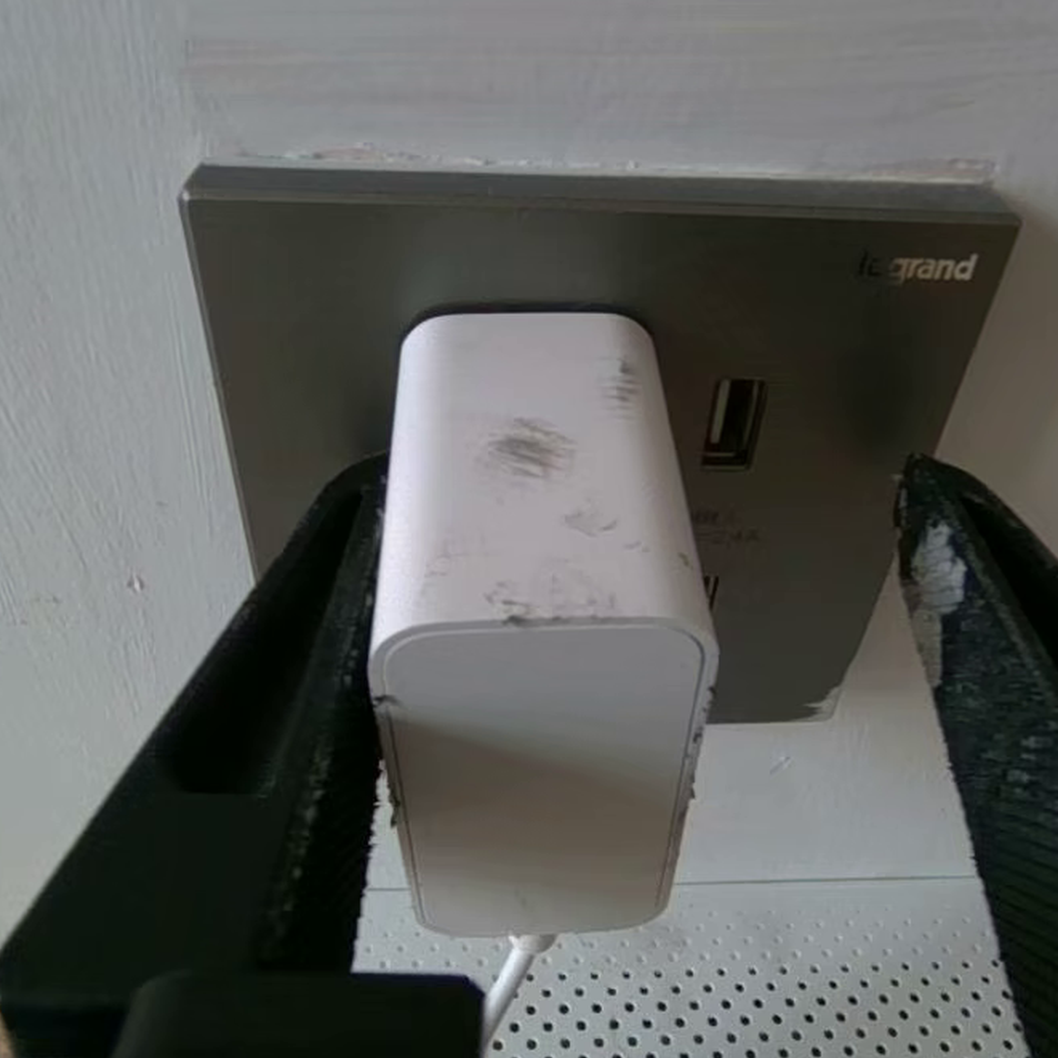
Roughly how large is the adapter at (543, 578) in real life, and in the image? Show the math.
Actual size ≈ 6.6 cm
Opposite edges: (543, 312), (543, 932)
Size in pixels = 932 - 312 = 620 px
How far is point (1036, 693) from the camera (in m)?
0.09
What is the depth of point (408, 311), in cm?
11.3
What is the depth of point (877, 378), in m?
0.12
